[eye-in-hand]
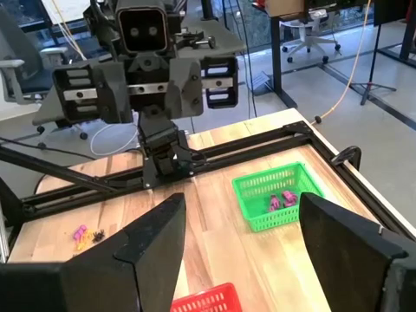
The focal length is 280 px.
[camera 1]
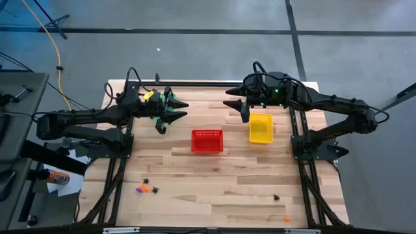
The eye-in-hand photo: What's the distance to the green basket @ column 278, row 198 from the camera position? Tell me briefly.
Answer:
Close to 586mm.
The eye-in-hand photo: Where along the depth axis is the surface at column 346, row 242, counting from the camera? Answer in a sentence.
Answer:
That's 72mm.
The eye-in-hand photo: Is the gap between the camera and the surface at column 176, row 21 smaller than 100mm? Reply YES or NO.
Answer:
NO.
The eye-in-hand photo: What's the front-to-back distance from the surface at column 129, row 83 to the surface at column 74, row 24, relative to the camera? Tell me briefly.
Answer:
Just about 2479mm.
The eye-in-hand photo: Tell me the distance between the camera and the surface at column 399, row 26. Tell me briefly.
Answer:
About 3508mm.
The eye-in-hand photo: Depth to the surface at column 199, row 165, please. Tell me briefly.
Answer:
Looks like 700mm.
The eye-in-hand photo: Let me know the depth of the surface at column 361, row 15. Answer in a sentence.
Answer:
That's 3319mm.
